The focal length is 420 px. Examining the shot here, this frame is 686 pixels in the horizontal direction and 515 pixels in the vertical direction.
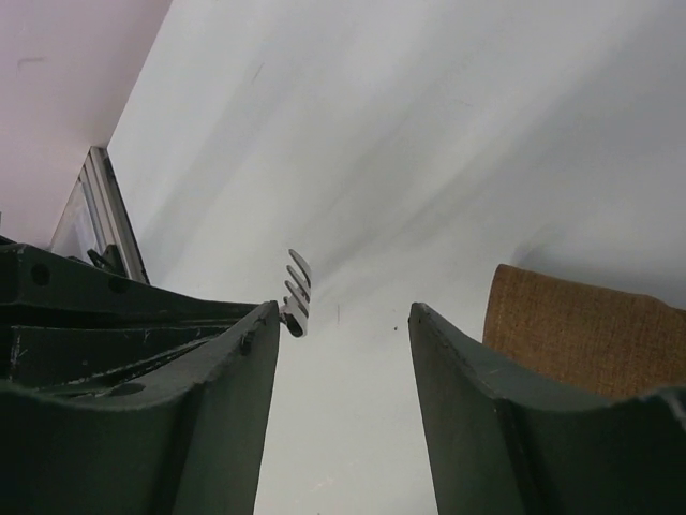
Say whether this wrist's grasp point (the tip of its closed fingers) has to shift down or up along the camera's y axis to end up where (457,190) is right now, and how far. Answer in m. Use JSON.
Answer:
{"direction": "up", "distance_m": 0.058}

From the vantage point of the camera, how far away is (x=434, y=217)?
30.7 cm

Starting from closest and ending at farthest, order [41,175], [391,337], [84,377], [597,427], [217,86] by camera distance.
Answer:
[597,427] → [84,377] → [391,337] → [217,86] → [41,175]

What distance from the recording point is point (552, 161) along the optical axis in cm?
25.4

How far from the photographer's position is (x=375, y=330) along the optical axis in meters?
0.338

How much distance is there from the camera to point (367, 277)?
13.63 inches

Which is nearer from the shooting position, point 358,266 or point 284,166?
point 358,266

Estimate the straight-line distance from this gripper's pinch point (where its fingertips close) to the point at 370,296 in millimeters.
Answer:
195

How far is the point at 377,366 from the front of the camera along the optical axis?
334mm

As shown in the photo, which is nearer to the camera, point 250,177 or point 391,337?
point 391,337

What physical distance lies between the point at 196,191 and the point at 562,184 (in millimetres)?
403

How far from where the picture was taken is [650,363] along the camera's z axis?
191mm

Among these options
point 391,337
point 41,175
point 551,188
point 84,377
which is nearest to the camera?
point 84,377

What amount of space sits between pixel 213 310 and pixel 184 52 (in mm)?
461

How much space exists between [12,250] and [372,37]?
0.297m

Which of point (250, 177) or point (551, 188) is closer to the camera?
point (551, 188)

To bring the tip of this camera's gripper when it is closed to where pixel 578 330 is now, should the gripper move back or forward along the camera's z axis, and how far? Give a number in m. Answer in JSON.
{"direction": "forward", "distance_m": 0.062}

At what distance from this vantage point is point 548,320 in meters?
0.219

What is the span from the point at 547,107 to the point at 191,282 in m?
0.417

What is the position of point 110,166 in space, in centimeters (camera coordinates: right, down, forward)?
(-40.7, -13.8, 69.8)

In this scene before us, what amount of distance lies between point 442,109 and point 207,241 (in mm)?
309

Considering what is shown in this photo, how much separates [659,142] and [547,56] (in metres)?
0.084

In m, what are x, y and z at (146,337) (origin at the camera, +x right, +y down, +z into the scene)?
(-0.089, 0.038, 0.178)

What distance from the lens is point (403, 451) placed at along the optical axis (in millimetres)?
315

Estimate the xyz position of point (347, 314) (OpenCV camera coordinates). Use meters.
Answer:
(-0.004, 0.055, 0.356)

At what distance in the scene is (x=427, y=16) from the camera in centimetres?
31.1

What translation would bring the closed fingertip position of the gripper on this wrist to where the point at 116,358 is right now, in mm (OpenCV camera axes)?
(-94, 27, 16)
